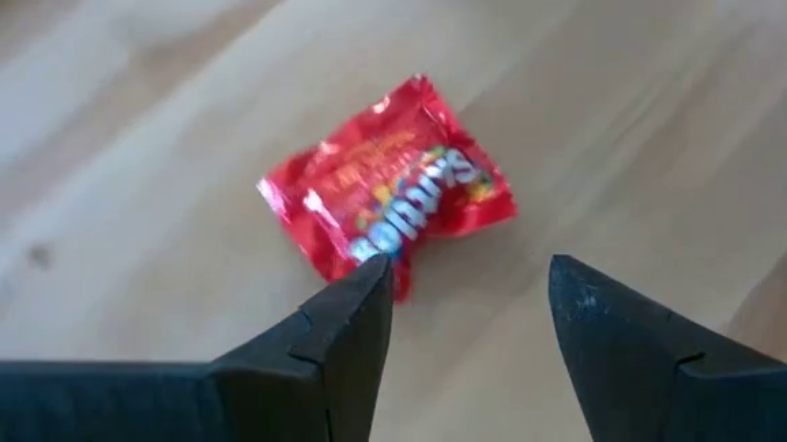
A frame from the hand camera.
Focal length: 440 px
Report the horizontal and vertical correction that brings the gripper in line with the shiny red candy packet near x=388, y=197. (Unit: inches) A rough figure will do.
Move 1 inch to the left and 0 inches up to align with the shiny red candy packet near x=388, y=197.
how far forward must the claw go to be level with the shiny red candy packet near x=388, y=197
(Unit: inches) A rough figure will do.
Close to 2 inches.
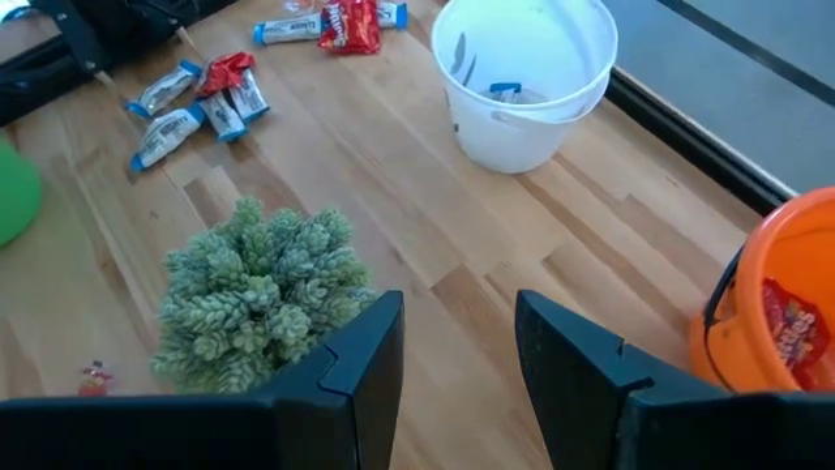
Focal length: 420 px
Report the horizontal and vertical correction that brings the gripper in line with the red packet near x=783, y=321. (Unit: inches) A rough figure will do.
Move 10 inches to the right and 5 inches down to align with the red packet near x=783, y=321.
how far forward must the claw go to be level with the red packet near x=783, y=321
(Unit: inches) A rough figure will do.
Close to 7 inches.
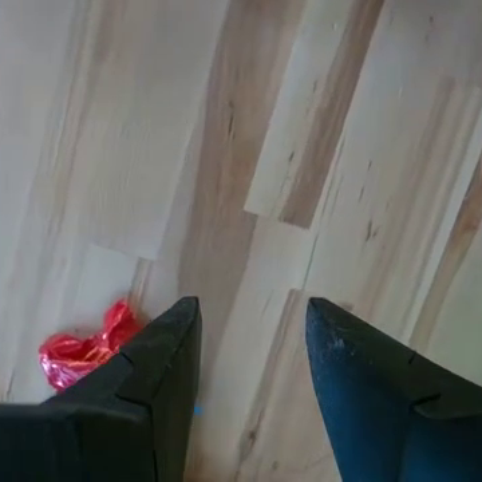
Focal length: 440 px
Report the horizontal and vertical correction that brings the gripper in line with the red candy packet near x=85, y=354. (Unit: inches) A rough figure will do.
Move 4 inches to the left and 4 inches down to align with the red candy packet near x=85, y=354.
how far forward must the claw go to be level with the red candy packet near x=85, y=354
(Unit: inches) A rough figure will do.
Close to 5 inches.
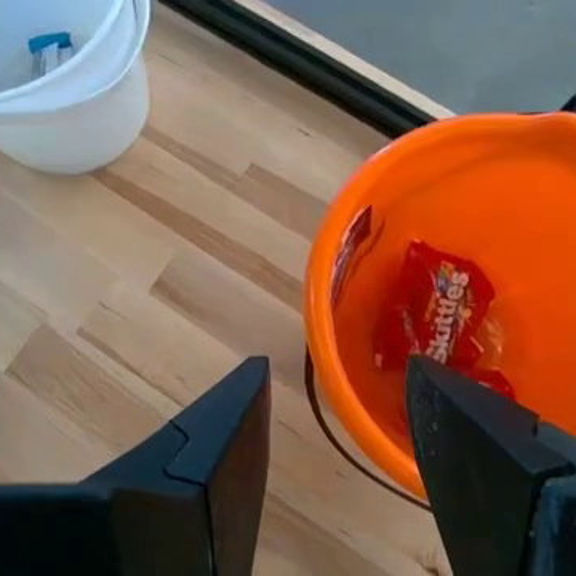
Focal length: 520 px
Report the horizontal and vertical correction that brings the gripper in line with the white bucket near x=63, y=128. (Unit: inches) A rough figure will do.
Move 5 inches to the left and 2 inches up to align with the white bucket near x=63, y=128.
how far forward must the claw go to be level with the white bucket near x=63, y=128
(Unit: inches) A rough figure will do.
Close to 8 inches.
